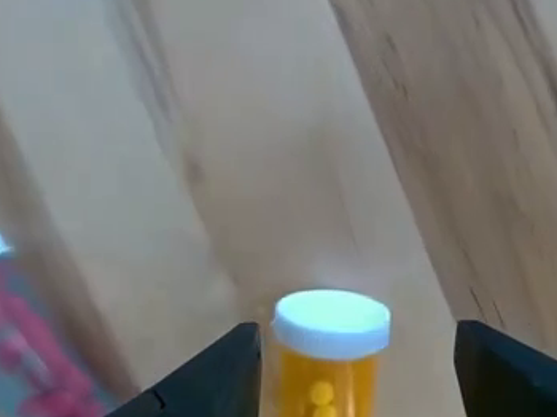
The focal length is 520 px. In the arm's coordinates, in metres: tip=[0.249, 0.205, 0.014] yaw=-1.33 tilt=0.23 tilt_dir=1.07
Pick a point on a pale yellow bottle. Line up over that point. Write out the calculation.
Pale yellow bottle: pixel (333, 323)
Going straight down, the gripper lands at: (372, 318)
Offset right in the picture ≈ -0.008 m
Offset up in the picture ≈ -0.001 m
Picture right, in the arm's axes = (cos(yaw), sin(yaw)) = (cos(-1.33), sin(-1.33)) = (0.238, -0.971)
Picture up, in the arm's axes = (-sin(yaw), cos(yaw)) = (0.971, 0.238)
Move = offset right · picture right + offset up · picture up = -0.008 · (0.238, -0.971) + (-0.001) · (0.971, 0.238) = (-0.003, 0.008) m
Target = tip + move = (0.249, 0.205) + (-0.003, 0.008) = (0.246, 0.213) m
Length of the move = √((-0.003)² + 0.008²) = 0.009 m
Lined up before moving (within 0.02 m)? 0.009 < 0.02, so yes
